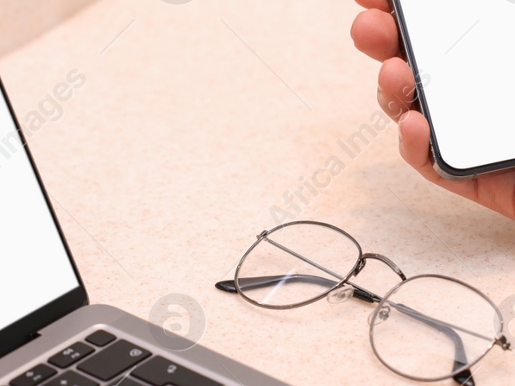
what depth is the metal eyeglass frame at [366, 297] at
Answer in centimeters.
About 77.2 cm from the camera.

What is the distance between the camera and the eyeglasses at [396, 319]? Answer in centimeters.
Around 76.1 cm.

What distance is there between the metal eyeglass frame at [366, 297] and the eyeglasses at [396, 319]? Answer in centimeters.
That's roughly 1.8 cm.

